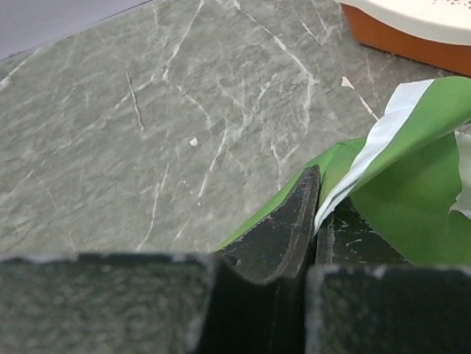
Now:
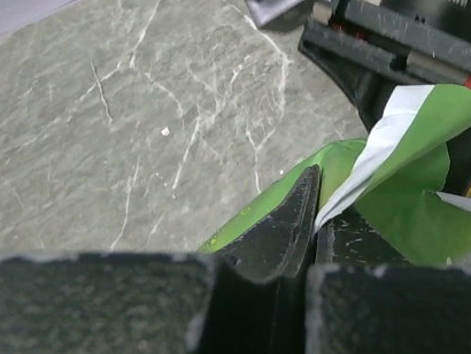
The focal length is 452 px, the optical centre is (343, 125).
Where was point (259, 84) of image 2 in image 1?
[285, 101]
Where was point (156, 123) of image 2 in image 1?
[185, 134]
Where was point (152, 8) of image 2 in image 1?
[186, 26]
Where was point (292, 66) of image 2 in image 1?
[317, 85]
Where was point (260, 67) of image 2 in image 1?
[286, 85]
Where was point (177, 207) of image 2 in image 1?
[202, 214]
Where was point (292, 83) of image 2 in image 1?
[317, 102]
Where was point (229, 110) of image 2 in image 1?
[255, 125]
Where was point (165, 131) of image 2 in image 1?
[194, 142]
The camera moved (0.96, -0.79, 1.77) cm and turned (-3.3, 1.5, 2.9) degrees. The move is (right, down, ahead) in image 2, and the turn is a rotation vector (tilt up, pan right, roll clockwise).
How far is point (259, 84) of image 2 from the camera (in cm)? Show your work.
In image 1: (285, 101)
Lens distortion: small
Without the rotation = (285, 101) rotated by (3.3, -1.5, -2.9) degrees = (271, 78)
Parallax in x = 271 - 259 = 12 px
Pixels from centre = 271 - 343 = -72 px
Depth = (focal length * move right - pixels from centre * move ahead) / parallax = (452 * 0.96 - (-72) * 1.77) / 12 = (433.92 - (-127.44)) / 12 = 561.36 / 12 = 46.8 cm
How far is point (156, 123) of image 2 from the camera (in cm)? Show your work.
In image 1: (185, 134)
Lens distortion: small
Without the rotation = (185, 134) rotated by (3.3, -1.5, -2.9) degrees = (172, 116)
Parallax in x = 172 - 156 = 16 px
Pixels from centre = 172 - 343 = -171 px
Depth = (focal length * move right - pixels from centre * move ahead) / parallax = (452 * 0.96 - (-171) * 1.77) / 16 = (433.92 - (-302.67)) / 16 = 736.59 / 16 = 46.0 cm
